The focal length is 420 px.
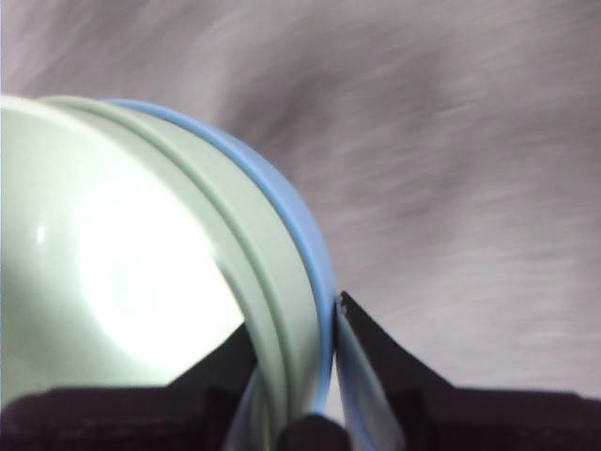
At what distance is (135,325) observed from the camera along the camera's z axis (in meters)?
0.16

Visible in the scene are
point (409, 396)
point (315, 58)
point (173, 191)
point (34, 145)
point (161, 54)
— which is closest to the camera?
point (409, 396)

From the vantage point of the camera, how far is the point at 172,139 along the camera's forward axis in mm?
98

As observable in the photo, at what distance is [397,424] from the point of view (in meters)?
0.07

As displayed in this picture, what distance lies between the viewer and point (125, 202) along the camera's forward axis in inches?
5.57

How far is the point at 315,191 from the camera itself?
0.726 feet

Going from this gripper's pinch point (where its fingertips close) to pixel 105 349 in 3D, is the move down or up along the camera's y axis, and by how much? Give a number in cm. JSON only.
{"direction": "down", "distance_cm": 2.0}

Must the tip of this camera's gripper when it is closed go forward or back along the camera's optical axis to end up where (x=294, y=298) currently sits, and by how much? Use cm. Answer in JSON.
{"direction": "back", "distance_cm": 3.3}

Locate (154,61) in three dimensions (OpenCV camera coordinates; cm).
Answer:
(-9.1, -9.6, 25.2)

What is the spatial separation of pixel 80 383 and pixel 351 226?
0.13 m

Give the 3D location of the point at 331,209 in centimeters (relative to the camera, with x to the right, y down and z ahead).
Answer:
(1.2, -0.7, 21.9)

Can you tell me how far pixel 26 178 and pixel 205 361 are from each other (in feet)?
0.29

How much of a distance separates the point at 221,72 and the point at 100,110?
0.484 ft

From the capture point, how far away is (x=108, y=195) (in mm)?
141

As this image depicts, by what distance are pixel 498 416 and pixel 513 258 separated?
15.2cm

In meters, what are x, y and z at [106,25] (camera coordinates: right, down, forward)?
(-0.124, -0.122, 0.262)

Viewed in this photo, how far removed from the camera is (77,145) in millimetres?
127

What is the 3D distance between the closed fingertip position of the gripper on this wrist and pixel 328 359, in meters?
0.02

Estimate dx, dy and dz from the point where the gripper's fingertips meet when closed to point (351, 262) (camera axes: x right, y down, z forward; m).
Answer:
(0.023, -0.006, 0.083)

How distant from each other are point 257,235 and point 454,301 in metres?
0.14

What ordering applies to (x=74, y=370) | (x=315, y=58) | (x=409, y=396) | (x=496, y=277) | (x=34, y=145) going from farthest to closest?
(x=315, y=58), (x=496, y=277), (x=74, y=370), (x=34, y=145), (x=409, y=396)

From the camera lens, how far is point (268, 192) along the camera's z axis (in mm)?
113

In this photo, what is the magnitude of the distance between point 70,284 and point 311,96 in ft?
0.46

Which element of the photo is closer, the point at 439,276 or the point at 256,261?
the point at 256,261

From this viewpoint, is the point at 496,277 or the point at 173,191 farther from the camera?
the point at 496,277

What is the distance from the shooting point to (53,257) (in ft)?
0.49

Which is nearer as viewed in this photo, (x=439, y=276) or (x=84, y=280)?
(x=84, y=280)
